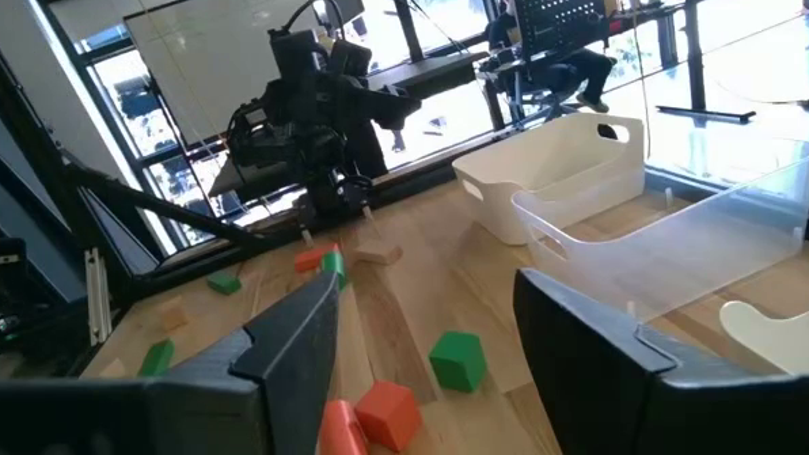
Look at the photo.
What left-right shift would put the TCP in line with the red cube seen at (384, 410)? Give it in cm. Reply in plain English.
Estimate: 1.3cm left.
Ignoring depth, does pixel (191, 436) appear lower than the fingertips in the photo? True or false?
True.
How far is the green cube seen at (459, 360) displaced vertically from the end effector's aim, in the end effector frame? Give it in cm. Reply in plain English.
You need 15.5cm down.
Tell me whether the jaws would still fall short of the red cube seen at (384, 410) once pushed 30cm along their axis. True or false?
false
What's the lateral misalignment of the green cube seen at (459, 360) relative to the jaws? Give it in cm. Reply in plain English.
For the green cube seen at (459, 360): 4.0cm right.
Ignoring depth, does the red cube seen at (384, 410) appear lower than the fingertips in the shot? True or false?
True.
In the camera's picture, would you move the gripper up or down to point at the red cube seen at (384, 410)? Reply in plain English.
I'd say down.
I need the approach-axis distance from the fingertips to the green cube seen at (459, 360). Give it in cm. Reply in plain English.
It's 16.2cm.
